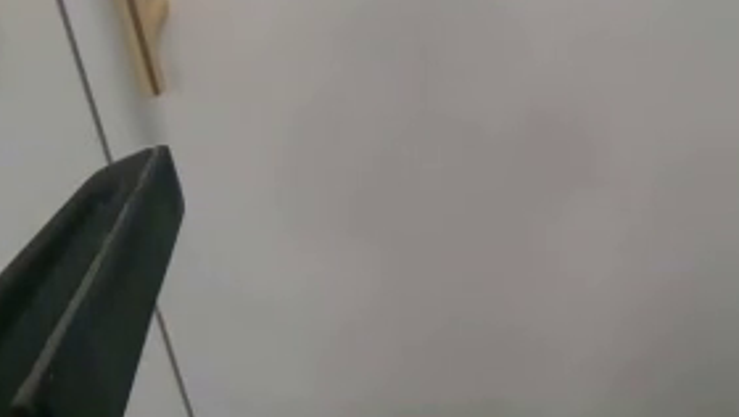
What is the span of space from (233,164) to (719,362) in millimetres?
277

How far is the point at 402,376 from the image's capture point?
0.468 meters

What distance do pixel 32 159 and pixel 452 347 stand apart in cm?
22.2

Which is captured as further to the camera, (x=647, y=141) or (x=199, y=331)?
(x=199, y=331)

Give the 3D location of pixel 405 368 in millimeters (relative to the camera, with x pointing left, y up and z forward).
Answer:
(-20, -86, 462)

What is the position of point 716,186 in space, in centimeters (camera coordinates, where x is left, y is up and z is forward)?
(-15.5, 1.0, 37.0)

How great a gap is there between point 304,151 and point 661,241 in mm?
171

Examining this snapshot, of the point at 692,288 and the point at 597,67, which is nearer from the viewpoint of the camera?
the point at 597,67

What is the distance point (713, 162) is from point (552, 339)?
131 millimetres

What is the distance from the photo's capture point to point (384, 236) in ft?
1.316

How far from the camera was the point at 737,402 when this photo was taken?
0.470m

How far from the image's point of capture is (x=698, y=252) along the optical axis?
0.397 m

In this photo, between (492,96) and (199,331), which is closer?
(492,96)

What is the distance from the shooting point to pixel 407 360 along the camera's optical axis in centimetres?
45.9

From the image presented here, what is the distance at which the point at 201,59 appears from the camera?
34.4 cm

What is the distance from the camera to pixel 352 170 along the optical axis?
376mm

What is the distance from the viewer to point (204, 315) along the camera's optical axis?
0.443 meters

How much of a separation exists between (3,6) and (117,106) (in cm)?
5.6

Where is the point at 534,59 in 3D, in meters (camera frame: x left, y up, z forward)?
(-0.065, 0.059, 0.335)

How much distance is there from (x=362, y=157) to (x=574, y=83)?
9.5 centimetres

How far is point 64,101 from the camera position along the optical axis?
0.361 meters
